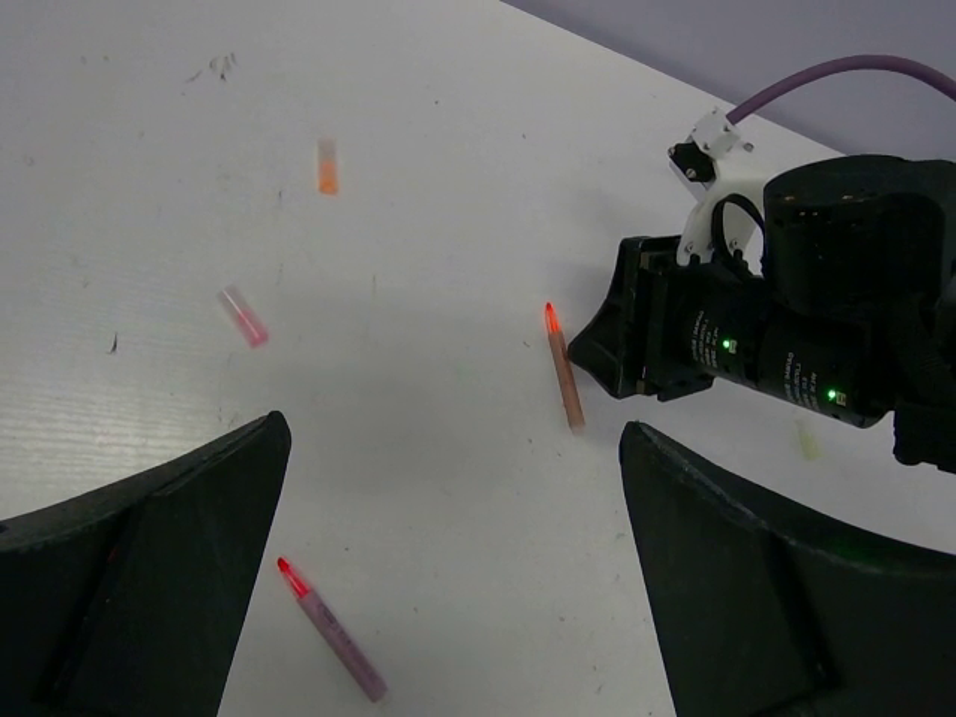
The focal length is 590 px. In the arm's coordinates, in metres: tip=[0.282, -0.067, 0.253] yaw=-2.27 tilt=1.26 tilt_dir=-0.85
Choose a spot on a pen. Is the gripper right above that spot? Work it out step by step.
Pen: at (330, 628)
Spot straight below the gripper: (294, 509)
Gap right in the picture ~ 0.028 m
Gap up in the picture ~ -0.068 m
Picture right, in the arm's axes = (cos(yaw), sin(yaw)) = (cos(-2.27), sin(-2.27)) = (-0.644, -0.765)
Picture up, in the arm's axes = (-sin(yaw), cos(yaw)) = (0.765, -0.644)
Move = gap right * picture right + gap up * picture up = 0.028 * (-0.644, -0.765) + (-0.068) * (0.765, -0.644) = (-0.070, 0.022) m
New position = tip + move = (0.282, -0.067) + (-0.070, 0.022) = (0.212, -0.045) m
Length of the move = sqrt((-0.070)**2 + 0.022**2) = 0.073 m
Lined up (within 0.02 m)? 0.073 >= 0.02, so no
